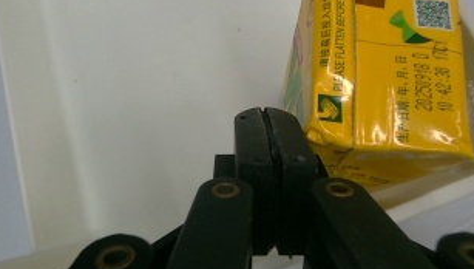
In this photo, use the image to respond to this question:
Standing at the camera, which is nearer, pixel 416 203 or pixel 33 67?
pixel 416 203

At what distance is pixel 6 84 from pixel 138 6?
93 mm

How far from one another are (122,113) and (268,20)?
0.11 meters

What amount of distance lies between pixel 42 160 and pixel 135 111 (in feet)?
0.19

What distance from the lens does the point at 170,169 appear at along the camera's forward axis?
195 millimetres

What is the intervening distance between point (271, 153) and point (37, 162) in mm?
156

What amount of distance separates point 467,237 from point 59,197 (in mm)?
189

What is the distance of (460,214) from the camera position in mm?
171

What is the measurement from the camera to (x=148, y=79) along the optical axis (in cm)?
21.2

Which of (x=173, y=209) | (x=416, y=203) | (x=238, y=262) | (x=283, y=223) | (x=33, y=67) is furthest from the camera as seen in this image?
(x=33, y=67)

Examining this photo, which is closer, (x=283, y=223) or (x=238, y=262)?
(x=238, y=262)

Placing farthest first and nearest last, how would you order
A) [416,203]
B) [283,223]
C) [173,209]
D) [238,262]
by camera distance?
1. [173,209]
2. [416,203]
3. [283,223]
4. [238,262]

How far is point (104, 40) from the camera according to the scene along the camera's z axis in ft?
0.73

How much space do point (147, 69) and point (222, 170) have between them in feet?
0.47

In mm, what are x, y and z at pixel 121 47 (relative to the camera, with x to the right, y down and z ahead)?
(-76, -58, 221)

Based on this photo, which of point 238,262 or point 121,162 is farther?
point 121,162

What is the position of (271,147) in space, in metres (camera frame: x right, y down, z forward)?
(0.009, 0.003, 0.088)

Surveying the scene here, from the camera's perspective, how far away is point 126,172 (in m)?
0.20

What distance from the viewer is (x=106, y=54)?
0.22 m

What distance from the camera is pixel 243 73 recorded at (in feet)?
0.67

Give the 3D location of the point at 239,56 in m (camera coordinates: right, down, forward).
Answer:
(0.002, -0.049, 0.208)

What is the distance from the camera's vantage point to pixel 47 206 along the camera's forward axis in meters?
0.18

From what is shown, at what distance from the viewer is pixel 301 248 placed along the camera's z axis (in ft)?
0.26
